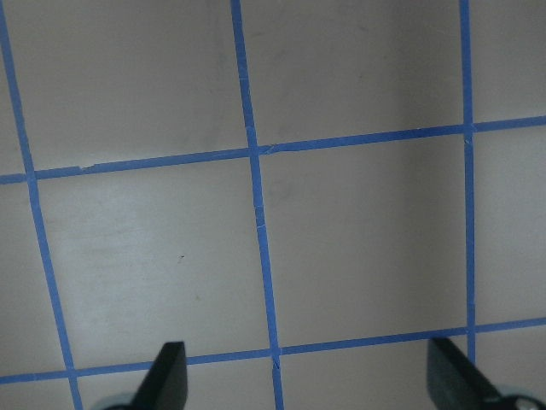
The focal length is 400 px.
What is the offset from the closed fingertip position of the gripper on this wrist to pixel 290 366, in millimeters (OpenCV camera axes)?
(7, 138, 321)

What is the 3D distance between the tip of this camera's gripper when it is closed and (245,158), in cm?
30.1

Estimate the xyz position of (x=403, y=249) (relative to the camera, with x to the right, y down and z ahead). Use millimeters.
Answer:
(148, 52, 459)

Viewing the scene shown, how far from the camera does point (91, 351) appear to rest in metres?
0.472

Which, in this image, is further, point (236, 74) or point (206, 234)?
point (206, 234)

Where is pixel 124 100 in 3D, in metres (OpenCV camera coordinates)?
(-0.161, -0.112, 0.423)

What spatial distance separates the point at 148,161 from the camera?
435 millimetres

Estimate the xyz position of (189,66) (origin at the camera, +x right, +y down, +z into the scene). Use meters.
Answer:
(-0.090, -0.146, 0.419)

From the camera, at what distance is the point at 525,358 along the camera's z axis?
0.486 metres

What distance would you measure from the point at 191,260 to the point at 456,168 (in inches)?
12.49

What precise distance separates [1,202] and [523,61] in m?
0.591

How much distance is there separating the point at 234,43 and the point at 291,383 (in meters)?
0.399

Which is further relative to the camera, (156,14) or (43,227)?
(43,227)

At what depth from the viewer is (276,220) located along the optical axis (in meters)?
0.450

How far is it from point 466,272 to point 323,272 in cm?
16.8

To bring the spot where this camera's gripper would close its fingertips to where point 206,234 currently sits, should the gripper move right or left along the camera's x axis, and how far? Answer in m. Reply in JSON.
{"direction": "left", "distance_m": 0.089}

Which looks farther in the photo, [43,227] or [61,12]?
[43,227]

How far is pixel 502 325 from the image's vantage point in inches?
18.83

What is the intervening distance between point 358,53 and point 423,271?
0.256 m

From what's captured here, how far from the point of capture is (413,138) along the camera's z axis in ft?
1.435

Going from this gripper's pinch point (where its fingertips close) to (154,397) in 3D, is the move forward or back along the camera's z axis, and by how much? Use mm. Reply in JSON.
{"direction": "back", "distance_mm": 50}

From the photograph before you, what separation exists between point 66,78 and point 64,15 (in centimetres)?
6.2

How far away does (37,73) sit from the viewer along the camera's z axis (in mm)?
416

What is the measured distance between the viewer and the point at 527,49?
16.67 inches

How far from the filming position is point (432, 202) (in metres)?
0.450
